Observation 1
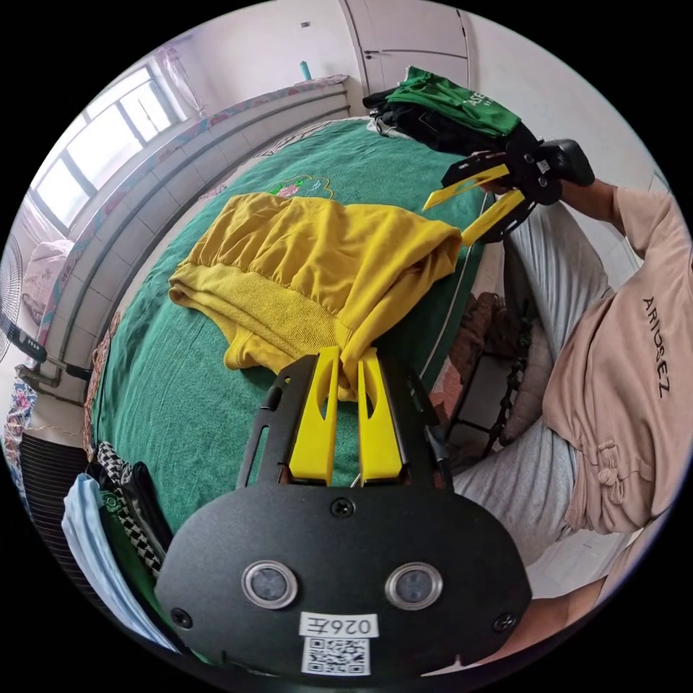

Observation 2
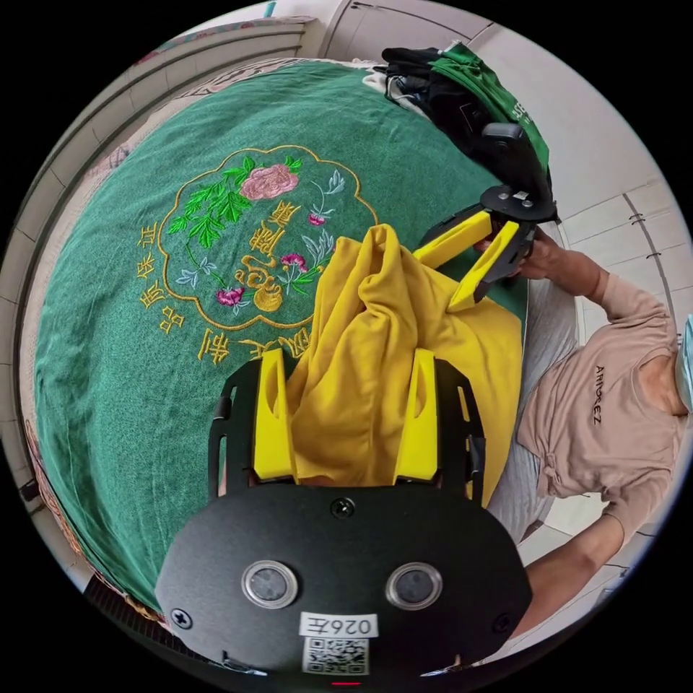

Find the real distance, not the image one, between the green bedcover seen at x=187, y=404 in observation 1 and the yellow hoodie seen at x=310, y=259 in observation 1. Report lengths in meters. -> 0.27
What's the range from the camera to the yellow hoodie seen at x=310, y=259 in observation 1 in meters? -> 0.22
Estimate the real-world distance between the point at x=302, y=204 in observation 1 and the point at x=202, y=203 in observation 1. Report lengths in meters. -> 0.59
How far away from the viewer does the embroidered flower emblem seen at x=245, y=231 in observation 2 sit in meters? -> 0.15
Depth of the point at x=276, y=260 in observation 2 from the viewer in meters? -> 0.16
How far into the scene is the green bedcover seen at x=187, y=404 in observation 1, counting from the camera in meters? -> 0.24
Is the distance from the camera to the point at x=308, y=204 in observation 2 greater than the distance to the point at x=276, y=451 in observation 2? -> yes
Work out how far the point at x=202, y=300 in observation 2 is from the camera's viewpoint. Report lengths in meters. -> 0.14
